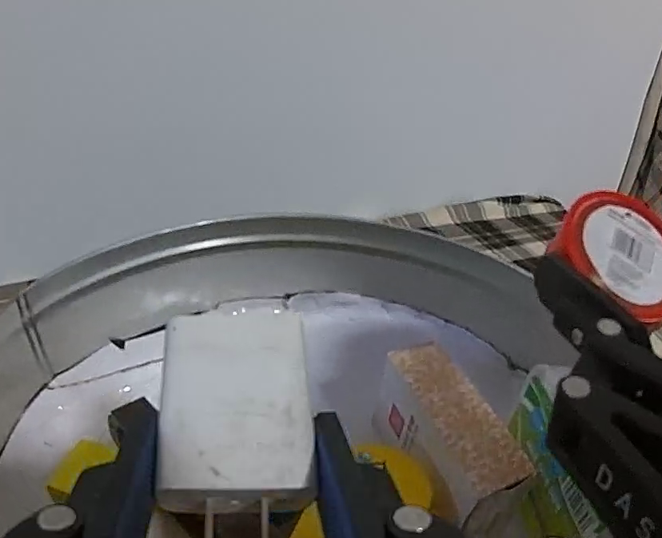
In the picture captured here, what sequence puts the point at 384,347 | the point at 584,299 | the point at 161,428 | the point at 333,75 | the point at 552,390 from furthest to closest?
1. the point at 333,75
2. the point at 384,347
3. the point at 552,390
4. the point at 584,299
5. the point at 161,428

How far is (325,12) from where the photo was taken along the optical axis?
0.30m

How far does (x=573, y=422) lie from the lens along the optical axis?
98 mm

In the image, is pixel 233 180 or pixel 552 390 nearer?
pixel 552 390

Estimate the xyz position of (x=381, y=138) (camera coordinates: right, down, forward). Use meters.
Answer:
(0.041, -0.100, 0.372)

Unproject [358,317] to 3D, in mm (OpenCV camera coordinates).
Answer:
(15, 25, 262)

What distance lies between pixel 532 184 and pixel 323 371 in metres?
0.37

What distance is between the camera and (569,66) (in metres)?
0.43

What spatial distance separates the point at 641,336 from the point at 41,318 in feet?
0.68

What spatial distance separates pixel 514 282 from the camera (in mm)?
232

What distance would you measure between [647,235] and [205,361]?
0.16 metres

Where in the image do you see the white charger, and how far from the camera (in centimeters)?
[235,407], 10.7 centimeters

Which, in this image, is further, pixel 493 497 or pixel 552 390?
pixel 552 390

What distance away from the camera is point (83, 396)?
191 millimetres

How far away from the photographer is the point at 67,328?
182 millimetres

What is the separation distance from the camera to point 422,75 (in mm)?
360

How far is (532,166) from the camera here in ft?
1.57

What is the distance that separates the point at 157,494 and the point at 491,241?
367 mm
